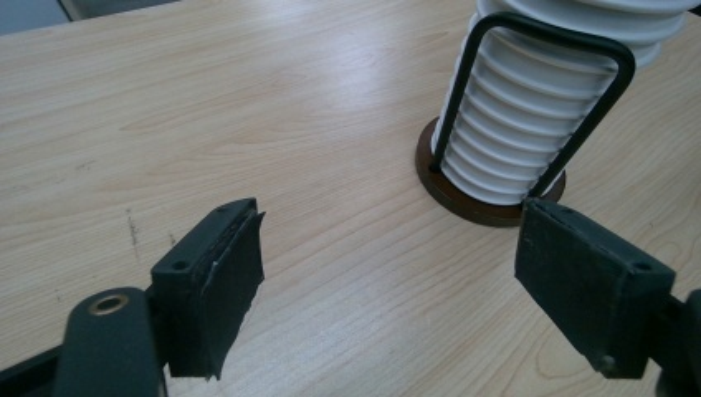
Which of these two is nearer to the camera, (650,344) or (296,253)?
(650,344)

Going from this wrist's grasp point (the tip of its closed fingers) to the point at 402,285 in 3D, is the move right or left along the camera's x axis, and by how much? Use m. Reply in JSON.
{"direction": "right", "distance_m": 0.021}

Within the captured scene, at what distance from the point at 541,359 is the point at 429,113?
19.8 centimetres

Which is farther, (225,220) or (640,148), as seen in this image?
(640,148)

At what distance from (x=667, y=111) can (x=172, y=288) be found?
42.0 cm

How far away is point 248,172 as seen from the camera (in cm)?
25.5

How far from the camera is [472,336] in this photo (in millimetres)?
196

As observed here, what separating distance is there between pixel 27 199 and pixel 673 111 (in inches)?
20.40

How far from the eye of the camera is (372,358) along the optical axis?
0.19 m

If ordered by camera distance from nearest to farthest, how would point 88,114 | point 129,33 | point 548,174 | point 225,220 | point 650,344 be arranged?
point 650,344, point 225,220, point 548,174, point 88,114, point 129,33

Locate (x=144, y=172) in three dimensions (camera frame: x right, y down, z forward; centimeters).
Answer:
(-14.5, -1.8, 25.0)

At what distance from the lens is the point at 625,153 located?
288 millimetres

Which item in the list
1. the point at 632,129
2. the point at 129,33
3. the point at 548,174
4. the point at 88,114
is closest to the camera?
the point at 548,174

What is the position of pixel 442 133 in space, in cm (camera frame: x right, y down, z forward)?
(5.7, -4.1, 22.4)

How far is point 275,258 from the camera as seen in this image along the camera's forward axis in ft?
0.71

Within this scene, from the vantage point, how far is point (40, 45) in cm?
33.2

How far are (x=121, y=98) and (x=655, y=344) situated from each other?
0.35m

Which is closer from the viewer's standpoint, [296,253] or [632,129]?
[296,253]

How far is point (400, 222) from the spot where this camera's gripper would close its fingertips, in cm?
12.7

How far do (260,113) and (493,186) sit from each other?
18.7 centimetres

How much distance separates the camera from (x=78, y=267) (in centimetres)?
20.8

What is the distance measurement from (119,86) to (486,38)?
0.963ft

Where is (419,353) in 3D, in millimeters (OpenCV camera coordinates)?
(36, 82, 189)

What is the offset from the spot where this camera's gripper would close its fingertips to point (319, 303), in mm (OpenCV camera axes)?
(-27, 52, 89)

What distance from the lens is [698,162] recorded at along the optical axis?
285 millimetres

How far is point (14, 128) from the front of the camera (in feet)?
0.89

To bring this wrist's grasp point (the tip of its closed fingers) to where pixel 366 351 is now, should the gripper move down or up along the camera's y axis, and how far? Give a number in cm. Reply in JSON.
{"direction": "down", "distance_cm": 7.3}
